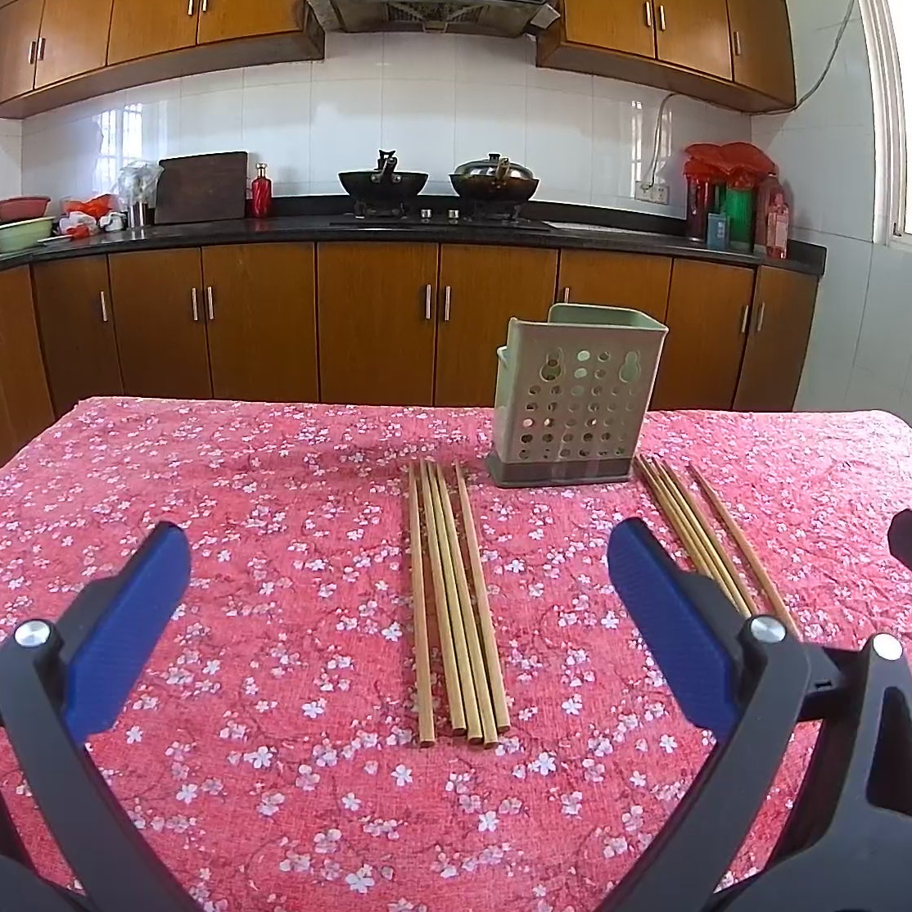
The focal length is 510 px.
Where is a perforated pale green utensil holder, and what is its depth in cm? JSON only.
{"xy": [575, 379], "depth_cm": 38.6}
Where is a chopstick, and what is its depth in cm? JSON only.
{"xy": [416, 556], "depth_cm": 32.9}
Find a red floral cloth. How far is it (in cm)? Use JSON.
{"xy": [262, 752], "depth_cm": 18.5}
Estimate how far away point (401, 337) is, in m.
1.632
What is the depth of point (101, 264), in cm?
153.9
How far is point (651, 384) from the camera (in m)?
0.394
